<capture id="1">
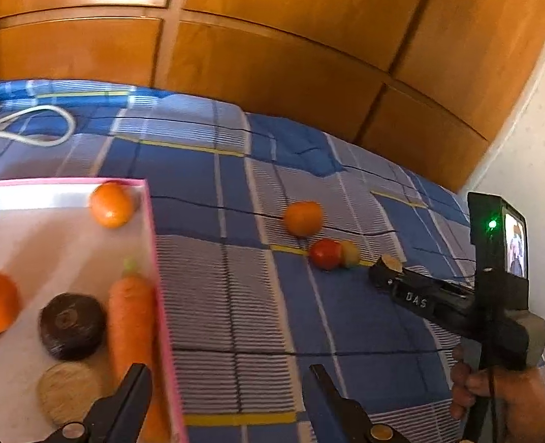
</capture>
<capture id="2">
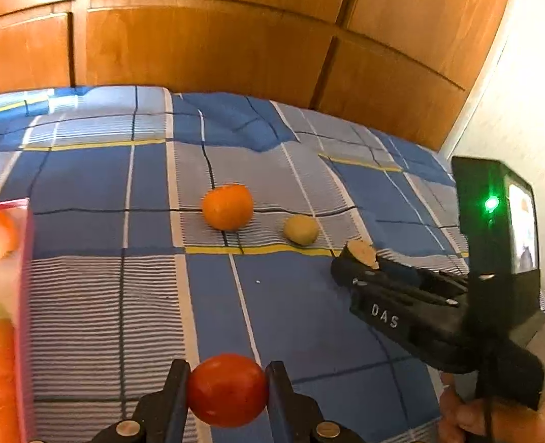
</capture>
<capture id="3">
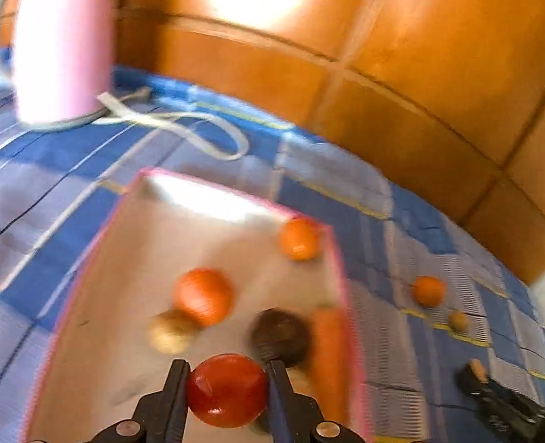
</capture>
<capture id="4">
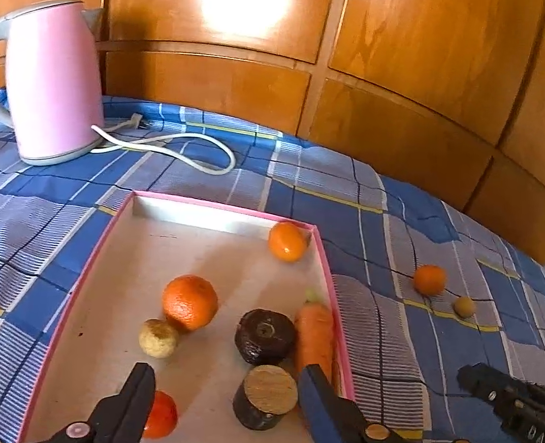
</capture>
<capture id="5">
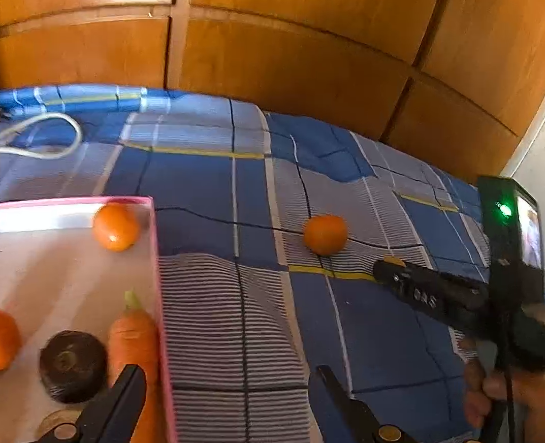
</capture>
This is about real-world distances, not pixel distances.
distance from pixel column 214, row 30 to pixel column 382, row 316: 426 mm
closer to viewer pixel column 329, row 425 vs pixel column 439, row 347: pixel column 329, row 425
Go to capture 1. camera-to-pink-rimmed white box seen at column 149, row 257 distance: 194 mm
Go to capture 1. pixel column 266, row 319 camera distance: 224 mm
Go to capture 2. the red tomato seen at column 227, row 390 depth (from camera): 93 mm
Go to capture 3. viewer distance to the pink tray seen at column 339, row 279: 257 mm
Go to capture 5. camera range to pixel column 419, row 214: 415 mm
